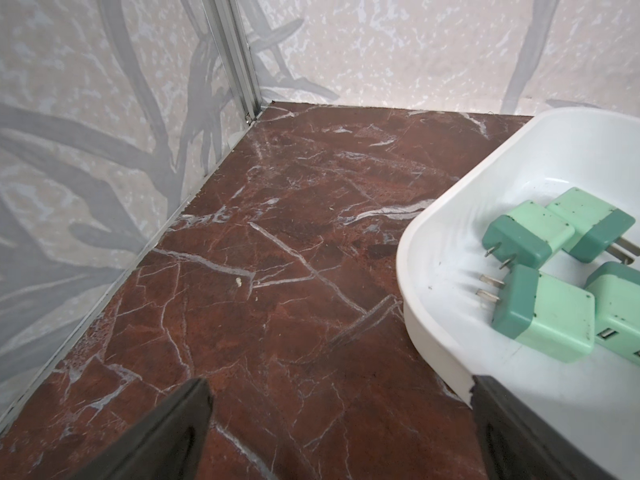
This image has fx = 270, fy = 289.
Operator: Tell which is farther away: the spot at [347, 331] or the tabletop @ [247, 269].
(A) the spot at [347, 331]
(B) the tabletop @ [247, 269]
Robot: B
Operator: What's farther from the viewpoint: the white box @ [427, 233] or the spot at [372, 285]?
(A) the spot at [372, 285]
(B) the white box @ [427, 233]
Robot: A
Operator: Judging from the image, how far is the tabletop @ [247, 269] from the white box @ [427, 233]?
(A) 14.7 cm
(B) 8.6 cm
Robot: A
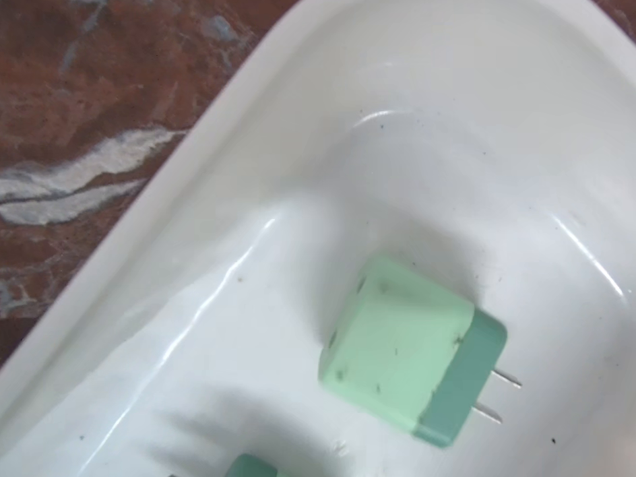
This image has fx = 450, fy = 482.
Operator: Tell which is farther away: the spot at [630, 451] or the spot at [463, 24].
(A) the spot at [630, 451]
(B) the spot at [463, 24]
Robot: A
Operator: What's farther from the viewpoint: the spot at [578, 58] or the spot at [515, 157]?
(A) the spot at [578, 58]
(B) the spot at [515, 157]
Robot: B
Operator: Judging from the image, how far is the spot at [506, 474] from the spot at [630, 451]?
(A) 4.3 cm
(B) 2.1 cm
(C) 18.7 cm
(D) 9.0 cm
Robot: A
